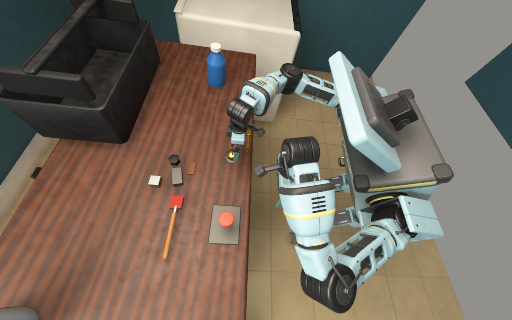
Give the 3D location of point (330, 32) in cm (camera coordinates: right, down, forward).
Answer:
(83.9, -143.6, 236.9)

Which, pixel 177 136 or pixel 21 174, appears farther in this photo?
pixel 21 174

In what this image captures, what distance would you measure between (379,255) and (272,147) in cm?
156.0

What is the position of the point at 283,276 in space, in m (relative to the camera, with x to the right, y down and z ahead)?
(0.199, 0.845, 1.525)

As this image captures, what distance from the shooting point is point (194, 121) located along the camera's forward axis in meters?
1.054

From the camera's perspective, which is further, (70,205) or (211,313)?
(70,205)

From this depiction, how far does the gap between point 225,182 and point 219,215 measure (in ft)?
0.624

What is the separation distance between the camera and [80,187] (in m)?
0.821

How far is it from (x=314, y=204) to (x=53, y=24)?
100.97 inches

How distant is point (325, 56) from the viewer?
2620mm

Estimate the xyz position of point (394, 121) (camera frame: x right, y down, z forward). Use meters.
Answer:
(0.385, -0.107, 0.584)

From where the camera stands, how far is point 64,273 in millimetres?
680

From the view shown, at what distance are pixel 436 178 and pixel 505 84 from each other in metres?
3.533

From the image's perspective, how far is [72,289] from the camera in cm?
66.3

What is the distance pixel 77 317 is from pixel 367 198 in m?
0.977

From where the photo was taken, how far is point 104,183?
0.841 m

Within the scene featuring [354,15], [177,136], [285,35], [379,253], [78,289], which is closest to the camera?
[379,253]

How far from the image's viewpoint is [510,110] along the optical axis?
2592 mm

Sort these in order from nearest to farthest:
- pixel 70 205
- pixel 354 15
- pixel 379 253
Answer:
1. pixel 379 253
2. pixel 70 205
3. pixel 354 15

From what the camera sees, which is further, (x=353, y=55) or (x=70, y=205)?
(x=353, y=55)

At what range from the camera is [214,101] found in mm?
1140

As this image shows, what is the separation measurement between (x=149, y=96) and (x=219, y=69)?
39.1cm

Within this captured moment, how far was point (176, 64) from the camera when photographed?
1.245 metres
